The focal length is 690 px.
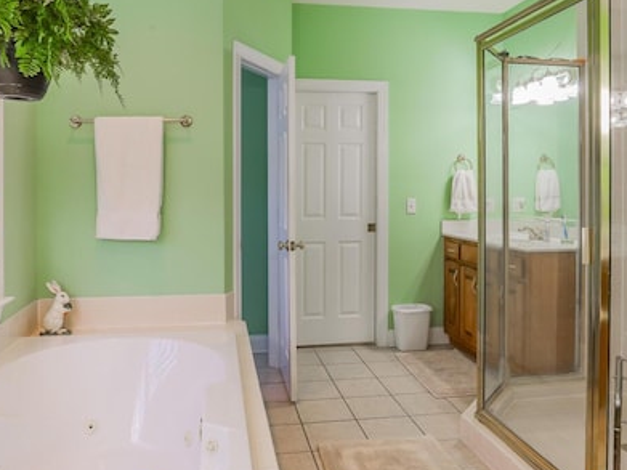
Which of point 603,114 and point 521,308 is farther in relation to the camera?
point 521,308

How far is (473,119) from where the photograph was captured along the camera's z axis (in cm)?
537

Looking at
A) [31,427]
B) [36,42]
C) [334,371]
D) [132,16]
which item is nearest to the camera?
[36,42]

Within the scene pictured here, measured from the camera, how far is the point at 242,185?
517cm

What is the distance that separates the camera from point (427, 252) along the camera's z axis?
17.7 feet

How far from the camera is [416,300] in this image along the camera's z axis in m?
5.43

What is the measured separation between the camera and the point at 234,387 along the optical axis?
97.2 inches

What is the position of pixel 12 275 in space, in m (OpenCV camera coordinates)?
(-1.30, 0.18, 3.18)

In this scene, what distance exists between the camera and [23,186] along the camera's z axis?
132 inches

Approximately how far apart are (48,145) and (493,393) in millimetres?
2484

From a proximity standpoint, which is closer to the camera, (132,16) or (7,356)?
(7,356)

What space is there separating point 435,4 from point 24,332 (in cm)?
354

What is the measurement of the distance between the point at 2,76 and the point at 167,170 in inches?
60.1

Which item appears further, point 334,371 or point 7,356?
point 334,371

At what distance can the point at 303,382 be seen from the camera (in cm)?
447

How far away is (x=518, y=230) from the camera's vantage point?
3.24 meters

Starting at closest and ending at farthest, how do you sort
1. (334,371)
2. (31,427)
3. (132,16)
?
(31,427)
(132,16)
(334,371)

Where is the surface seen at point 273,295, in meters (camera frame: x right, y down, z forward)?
(-0.29, 0.45, 5.13)

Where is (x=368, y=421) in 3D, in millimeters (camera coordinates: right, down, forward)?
(298, 1009, 3726)

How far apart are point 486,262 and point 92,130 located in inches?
81.3

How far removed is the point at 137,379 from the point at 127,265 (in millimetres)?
674

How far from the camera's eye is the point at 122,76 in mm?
3579

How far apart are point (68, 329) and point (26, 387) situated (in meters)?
0.54
